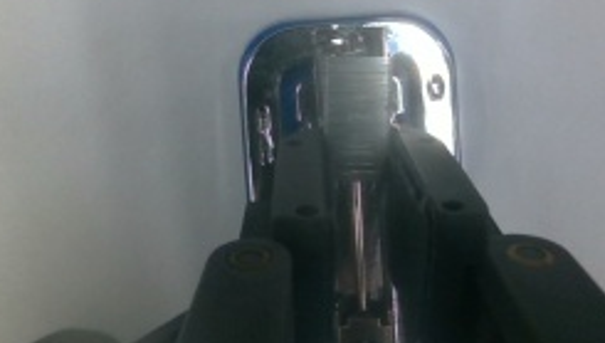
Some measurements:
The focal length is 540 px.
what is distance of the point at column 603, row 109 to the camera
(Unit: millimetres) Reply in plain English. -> I'd say 145 mm.
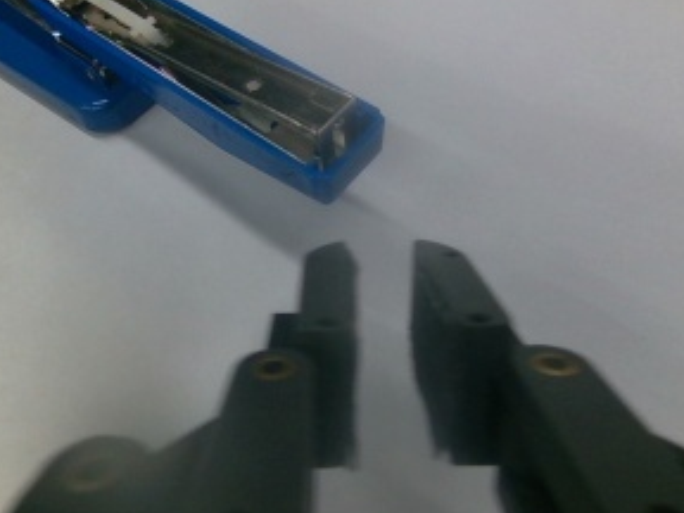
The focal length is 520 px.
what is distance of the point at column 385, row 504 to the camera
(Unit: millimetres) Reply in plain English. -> I'd say 113 mm.
